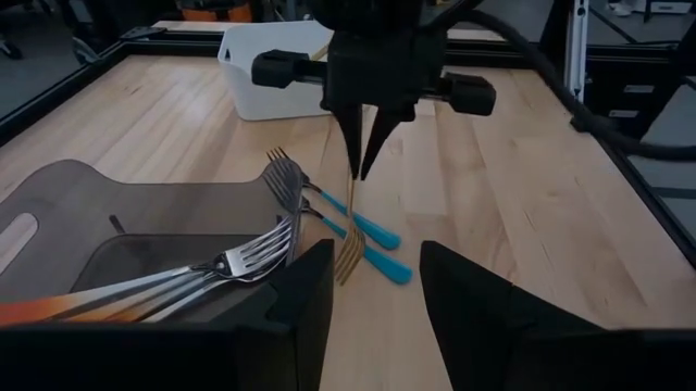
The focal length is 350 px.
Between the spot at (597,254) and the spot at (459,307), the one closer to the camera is the spot at (459,307).
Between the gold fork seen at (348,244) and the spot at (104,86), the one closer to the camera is the gold fork seen at (348,244).
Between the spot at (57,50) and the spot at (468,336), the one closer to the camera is the spot at (468,336).
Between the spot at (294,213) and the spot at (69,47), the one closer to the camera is the spot at (294,213).
